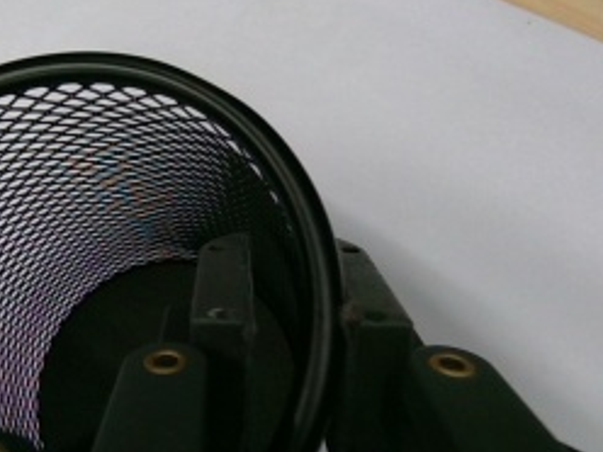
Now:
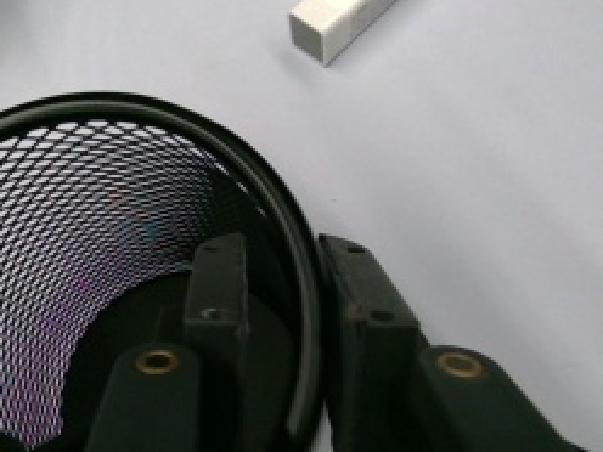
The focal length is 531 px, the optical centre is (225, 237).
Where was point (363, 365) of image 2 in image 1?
on the gripper
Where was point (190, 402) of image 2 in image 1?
on the gripper
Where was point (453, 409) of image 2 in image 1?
on the gripper
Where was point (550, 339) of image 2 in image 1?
out of view
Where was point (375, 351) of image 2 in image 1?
on the gripper
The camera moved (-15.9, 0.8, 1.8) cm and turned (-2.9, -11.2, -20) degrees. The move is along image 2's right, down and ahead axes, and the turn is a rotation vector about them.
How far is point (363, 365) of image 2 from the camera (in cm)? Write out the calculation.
Match in image 1: it moves with the camera, so can't triangulate
Depth ~ 7.2 cm
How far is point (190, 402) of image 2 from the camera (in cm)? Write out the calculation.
Match in image 1: it moves with the camera, so can't triangulate
Depth ~ 6.2 cm
